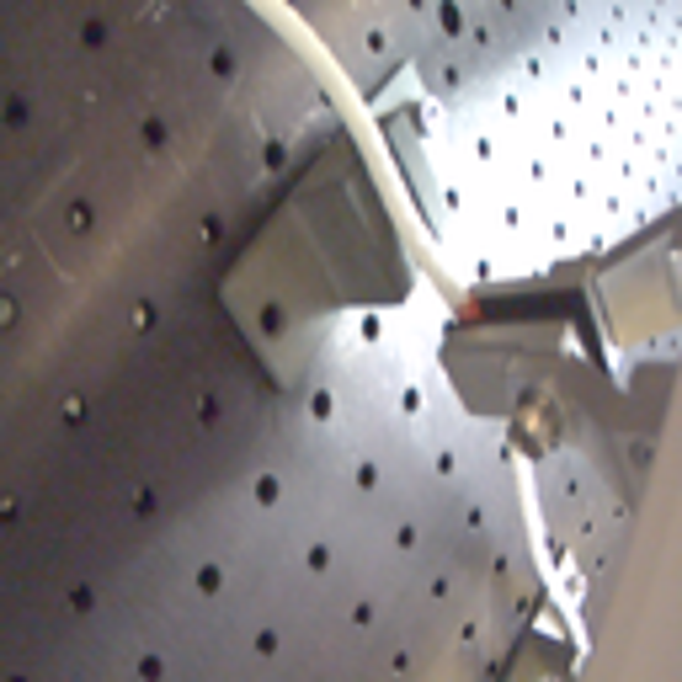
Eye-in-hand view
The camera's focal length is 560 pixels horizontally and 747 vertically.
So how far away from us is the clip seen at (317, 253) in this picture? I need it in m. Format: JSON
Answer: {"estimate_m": 0.148}
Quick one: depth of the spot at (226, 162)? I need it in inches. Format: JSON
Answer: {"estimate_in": 5.3}
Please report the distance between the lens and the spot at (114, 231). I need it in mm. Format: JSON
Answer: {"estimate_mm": 120}
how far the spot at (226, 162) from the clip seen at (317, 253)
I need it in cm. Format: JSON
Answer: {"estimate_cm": 3.0}
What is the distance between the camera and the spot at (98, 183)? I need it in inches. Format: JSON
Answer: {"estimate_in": 4.6}
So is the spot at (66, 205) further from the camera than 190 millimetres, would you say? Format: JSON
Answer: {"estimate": false}
